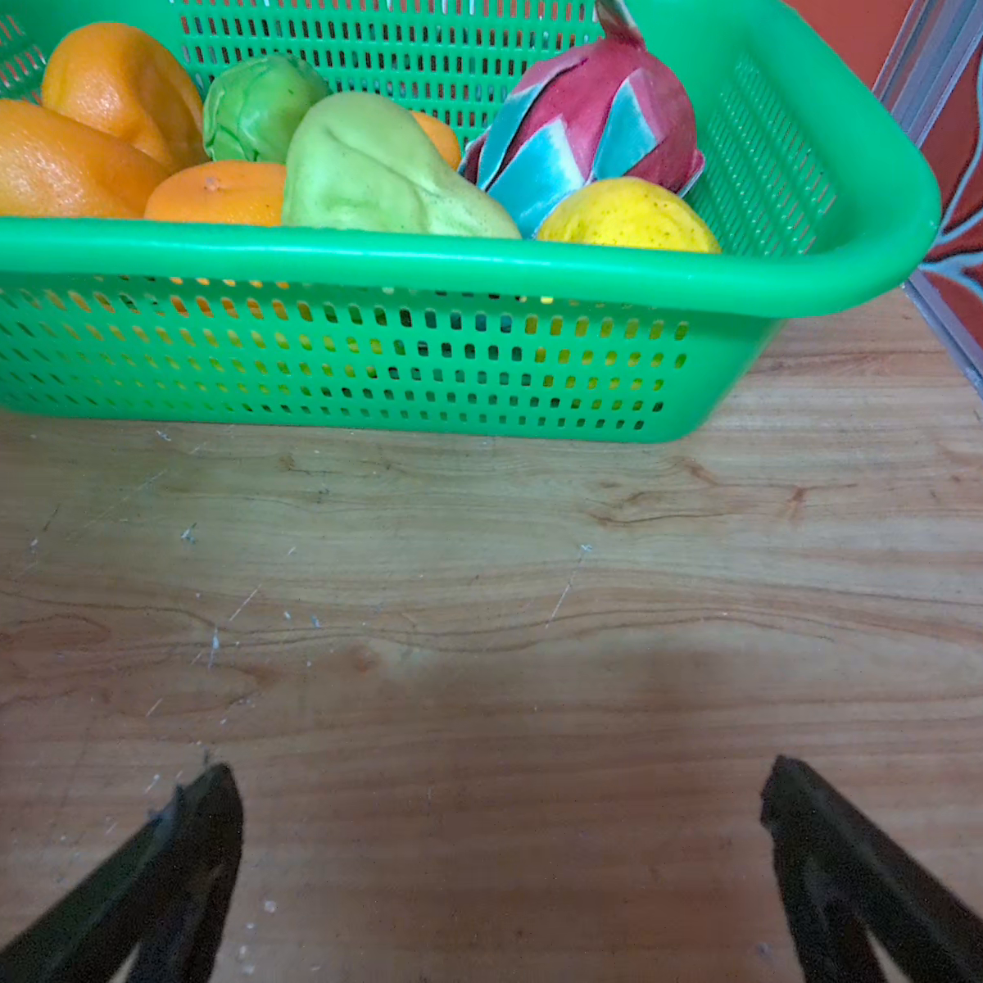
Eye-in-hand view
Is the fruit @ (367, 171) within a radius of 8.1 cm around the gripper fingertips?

Nope.

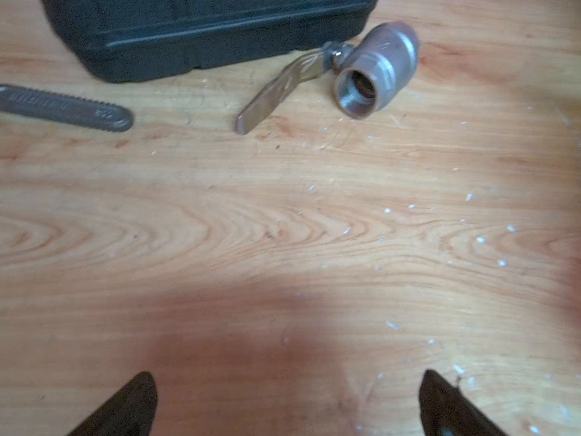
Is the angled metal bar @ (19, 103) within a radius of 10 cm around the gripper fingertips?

Nope.

